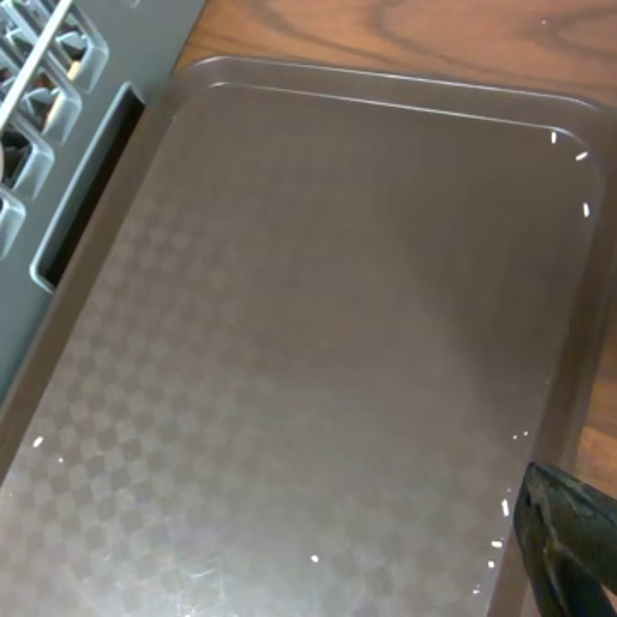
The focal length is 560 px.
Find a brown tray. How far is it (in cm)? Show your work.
Pixel: (305, 376)
Endpoints: (45, 327), (588, 393)
Size in the image = sqrt((588 - 45)**2 + (393 - 327)**2) = 547 px
True size ~ 30.9 cm
Distance from the camera = focal length * true size / size in the image = 560 * 30.9 / 547 = 31.6 cm
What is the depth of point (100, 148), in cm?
37.3
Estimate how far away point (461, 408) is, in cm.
27.7
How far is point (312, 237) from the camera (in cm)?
33.2
